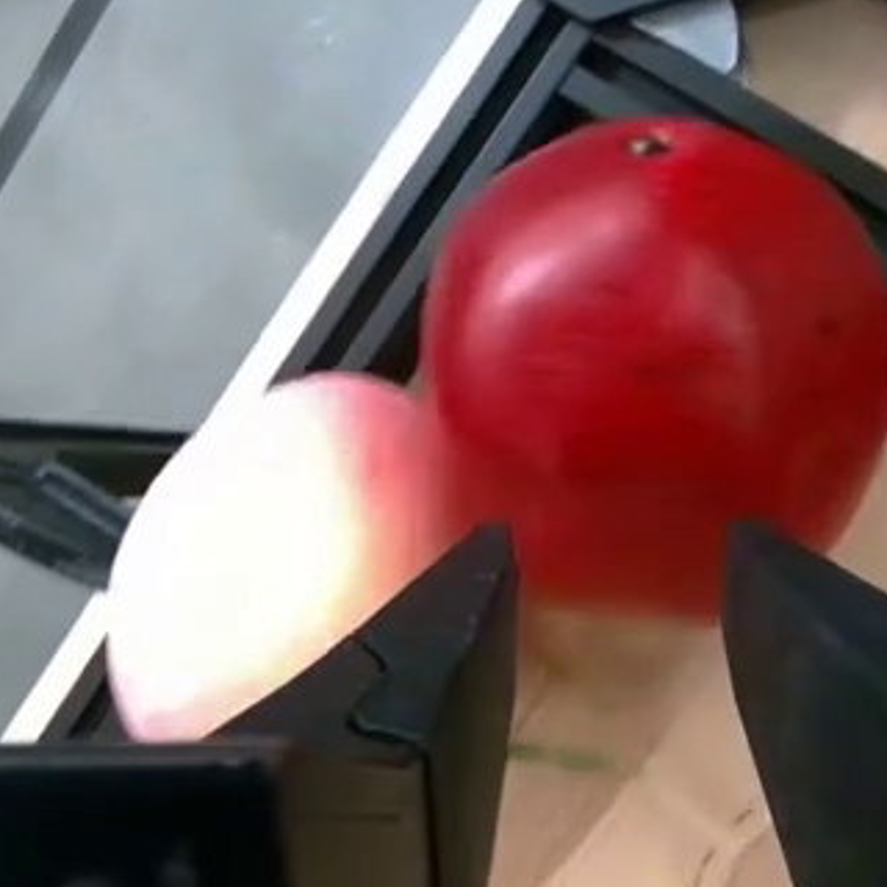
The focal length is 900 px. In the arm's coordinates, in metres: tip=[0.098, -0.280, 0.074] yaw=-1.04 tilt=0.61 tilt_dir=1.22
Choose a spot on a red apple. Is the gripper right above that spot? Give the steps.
Red apple: pixel (663, 375)
Spot straight below the gripper: (682, 541)
Error right in the picture ≈ 0.001 m
Error up in the picture ≈ 0.023 m
Picture right, in the arm's axes = (cos(yaw), sin(yaw)) = (cos(-1.04), sin(-1.04)) = (0.506, -0.862)
Picture up, in the arm's axes = (-sin(yaw), cos(yaw)) = (0.862, 0.506)
Move = error right × picture right + error up × picture up = 0.001 × (0.506, -0.862) + 0.023 × (0.862, 0.506) = (0.020, 0.011) m
Target = tip + move = (0.098, -0.280) + (0.020, 0.011) = (0.118, -0.269) m
Distance to move = √(0.020² + 0.011²) = 0.023 m
Lined up (within 0.02 m)? 0.023 ≥ 0.02, so no
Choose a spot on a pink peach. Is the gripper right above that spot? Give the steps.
Pink peach: pixel (264, 552)
Spot straight below the gripper: (682, 541)
Error right in the picture ≈ -0.068 m
Error up in the picture ≈ -0.003 m
Picture right, in the arm's axes = (cos(yaw), sin(yaw)) = (cos(-1.04), sin(-1.04)) = (0.506, -0.862)
Picture up, in the arm's axes = (-sin(yaw), cos(yaw)) = (0.862, 0.506)
Move = error right × picture right + error up × picture up = -0.068 × (0.506, -0.862) + (-0.003) × (0.862, 0.506) = (-0.037, 0.057) m
Target = tip + move = (0.098, -0.280) + (-0.037, 0.057) = (0.061, -0.223) m
Distance to move = √((-0.037)² + 0.057²) = 0.068 m
Lined up (within 0.02 m)? 0.068 ≥ 0.02, so no
